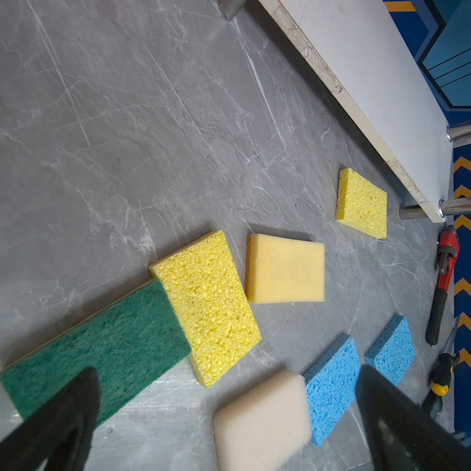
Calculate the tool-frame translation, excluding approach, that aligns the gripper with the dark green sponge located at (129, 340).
7.7 cm to the left, 7.5 cm down
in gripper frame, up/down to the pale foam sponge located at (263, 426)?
19.4 cm down
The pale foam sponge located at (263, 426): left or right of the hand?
Right
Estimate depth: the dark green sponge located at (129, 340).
20.4 cm
